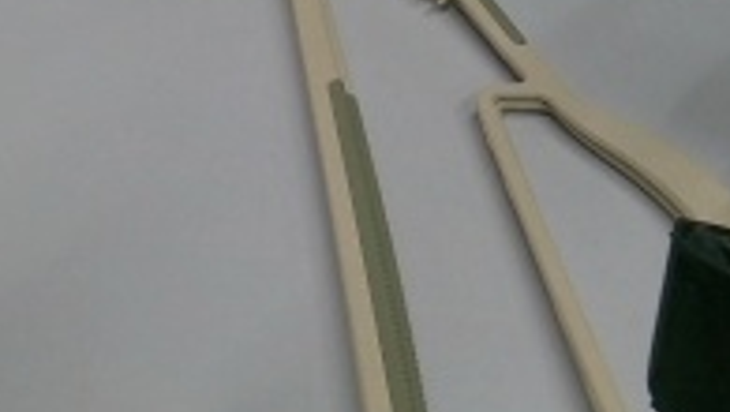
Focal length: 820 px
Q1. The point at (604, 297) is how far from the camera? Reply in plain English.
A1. 24.3cm from the camera.

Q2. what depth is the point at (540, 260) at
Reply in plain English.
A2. Roughly 24.6cm.

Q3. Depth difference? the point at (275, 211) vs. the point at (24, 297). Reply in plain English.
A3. Roughly 3.8cm.

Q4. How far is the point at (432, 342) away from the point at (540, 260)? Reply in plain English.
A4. About 4.6cm.

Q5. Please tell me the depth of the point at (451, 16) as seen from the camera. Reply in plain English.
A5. Roughly 33.9cm.

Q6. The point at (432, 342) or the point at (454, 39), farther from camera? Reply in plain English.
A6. The point at (454, 39) is farther.

